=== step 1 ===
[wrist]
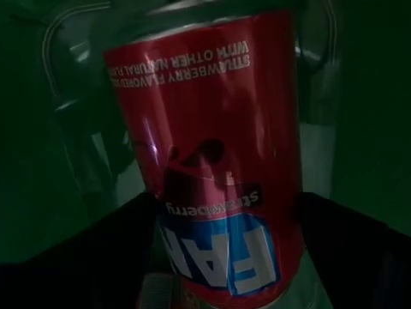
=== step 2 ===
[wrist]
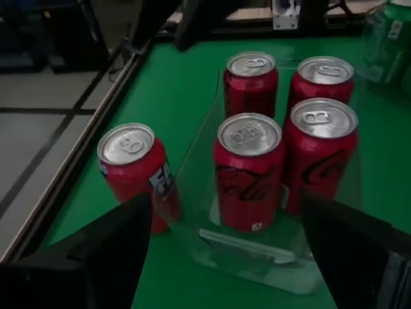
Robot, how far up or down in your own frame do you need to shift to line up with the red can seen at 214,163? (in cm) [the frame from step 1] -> 2.4 cm up
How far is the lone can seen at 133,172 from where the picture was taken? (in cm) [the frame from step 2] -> roughly 25.2 cm
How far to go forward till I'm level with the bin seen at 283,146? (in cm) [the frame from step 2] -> roughly 13.0 cm
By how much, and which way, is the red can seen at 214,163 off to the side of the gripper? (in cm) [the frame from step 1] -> 0.5 cm to the left
